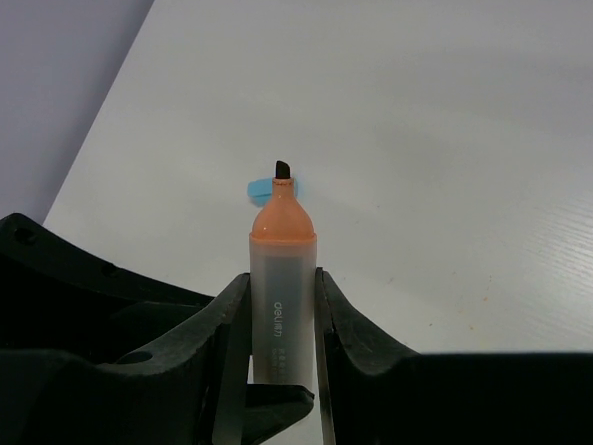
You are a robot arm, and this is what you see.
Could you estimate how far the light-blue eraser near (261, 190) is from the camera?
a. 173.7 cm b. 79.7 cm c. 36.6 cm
c. 36.6 cm
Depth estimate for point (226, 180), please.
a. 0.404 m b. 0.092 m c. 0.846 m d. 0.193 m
a. 0.404 m
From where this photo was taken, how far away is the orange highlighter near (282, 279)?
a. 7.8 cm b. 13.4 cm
b. 13.4 cm
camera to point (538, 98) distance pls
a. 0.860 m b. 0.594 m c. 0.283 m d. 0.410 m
c. 0.283 m
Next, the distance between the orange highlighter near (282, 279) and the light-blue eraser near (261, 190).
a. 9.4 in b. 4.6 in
a. 9.4 in
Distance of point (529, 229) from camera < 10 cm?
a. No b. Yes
a. No
